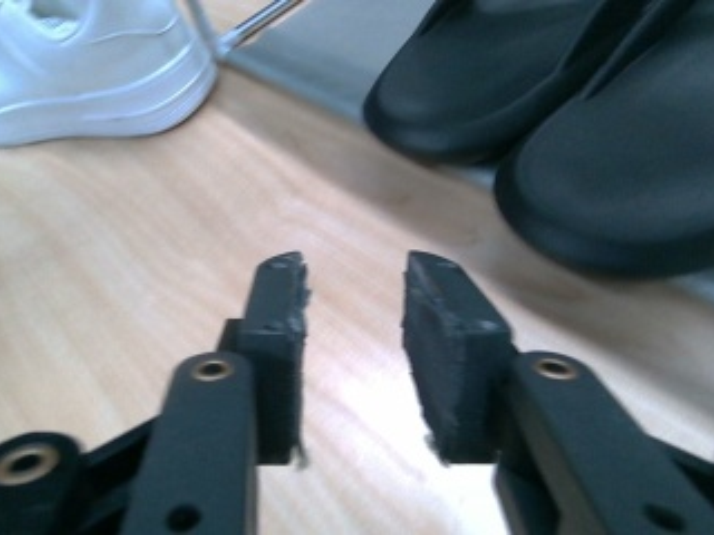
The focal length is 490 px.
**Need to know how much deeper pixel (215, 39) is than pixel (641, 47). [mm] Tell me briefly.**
The distance from the camera to pixel (215, 39) exceeds that to pixel (641, 47) by 136 millimetres.

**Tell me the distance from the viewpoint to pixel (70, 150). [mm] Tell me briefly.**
Looking through the camera, pixel (70, 150) is about 337 millimetres away.

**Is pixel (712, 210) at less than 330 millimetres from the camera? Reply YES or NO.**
YES

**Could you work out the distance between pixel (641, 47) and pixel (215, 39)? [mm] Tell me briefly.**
The distance from pixel (641, 47) to pixel (215, 39) is 277 millimetres.

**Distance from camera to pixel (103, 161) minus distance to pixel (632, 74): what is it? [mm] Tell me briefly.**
Compared with pixel (632, 74), pixel (103, 161) is farther from the lens by 104 millimetres.

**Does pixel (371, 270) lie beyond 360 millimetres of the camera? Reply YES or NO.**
NO

